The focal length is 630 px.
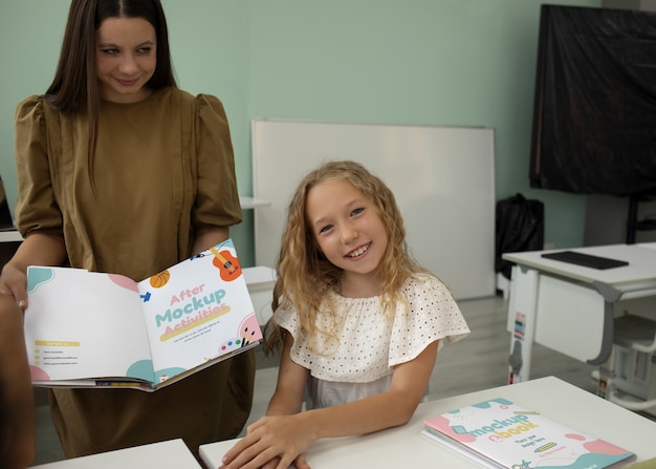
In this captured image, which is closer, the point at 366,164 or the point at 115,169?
the point at 115,169

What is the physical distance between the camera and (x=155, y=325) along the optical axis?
43.3 inches

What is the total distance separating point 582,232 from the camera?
534cm

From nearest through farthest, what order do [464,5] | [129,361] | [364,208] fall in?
[129,361]
[364,208]
[464,5]

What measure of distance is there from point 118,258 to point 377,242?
0.52m

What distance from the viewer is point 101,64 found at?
3.76ft

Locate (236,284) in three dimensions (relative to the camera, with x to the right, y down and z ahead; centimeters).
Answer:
(-16, 9, 112)

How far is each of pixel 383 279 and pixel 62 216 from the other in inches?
25.9

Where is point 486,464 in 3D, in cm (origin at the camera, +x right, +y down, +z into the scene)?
(24, 35, 96)

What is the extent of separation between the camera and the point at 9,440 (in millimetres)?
355

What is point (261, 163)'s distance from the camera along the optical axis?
12.6 ft

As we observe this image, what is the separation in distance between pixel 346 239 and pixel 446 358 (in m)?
2.33

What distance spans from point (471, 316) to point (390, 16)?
2.08 metres

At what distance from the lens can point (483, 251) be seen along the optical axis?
186 inches

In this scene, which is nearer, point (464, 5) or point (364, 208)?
point (364, 208)

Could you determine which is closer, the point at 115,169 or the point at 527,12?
the point at 115,169

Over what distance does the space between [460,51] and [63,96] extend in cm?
378

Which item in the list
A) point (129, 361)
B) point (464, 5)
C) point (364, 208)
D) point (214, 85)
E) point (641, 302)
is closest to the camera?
point (129, 361)

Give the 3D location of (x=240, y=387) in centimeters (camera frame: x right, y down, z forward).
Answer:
(-19, 34, 139)

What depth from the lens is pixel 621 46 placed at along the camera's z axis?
4.50 meters

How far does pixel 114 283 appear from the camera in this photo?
1.12 metres

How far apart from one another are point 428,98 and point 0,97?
106 inches

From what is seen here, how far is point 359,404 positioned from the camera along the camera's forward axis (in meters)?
1.08
